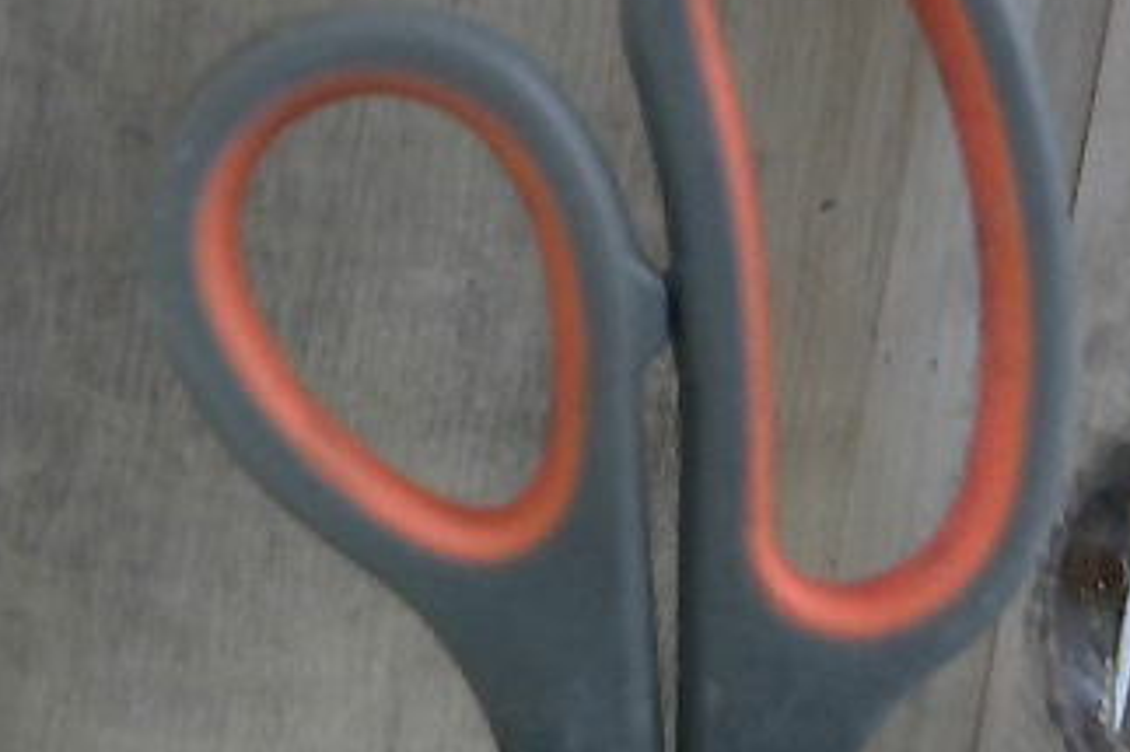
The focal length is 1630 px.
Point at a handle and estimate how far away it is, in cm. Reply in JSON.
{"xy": [799, 662], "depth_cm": 14.3}
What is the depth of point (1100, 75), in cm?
20.7
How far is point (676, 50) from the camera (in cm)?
14.4
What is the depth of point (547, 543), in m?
0.14
